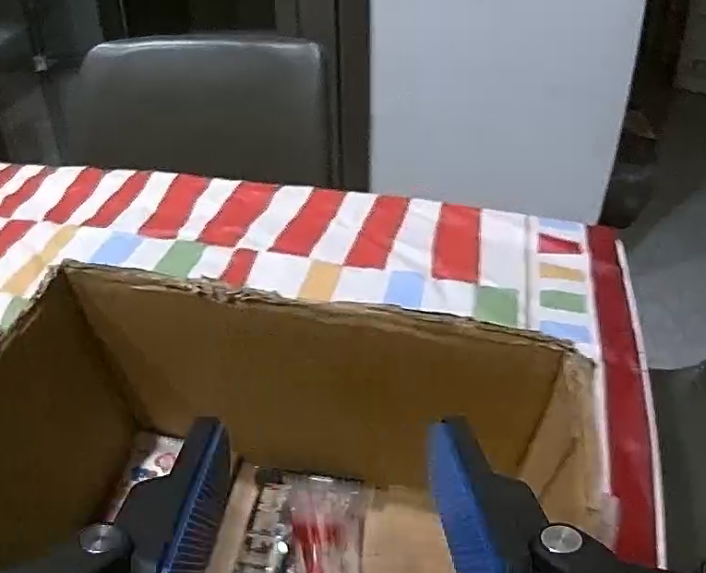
Input: Let me know the depth of the spot at pixel (125, 379).
Output: The distance from the camera to the spot at pixel (125, 379) is 292 mm.
Input: Based on this photo, what's the distance between the spot at pixel (701, 54) and the spot at pixel (125, 379)?
Output: distance from the spot at pixel (701, 54) to the spot at pixel (125, 379) is roughly 3405 mm
Input: How far away does the spot at pixel (104, 304) sit from the point where this was shot?
Output: The z-distance from the camera to the spot at pixel (104, 304) is 249 mm.
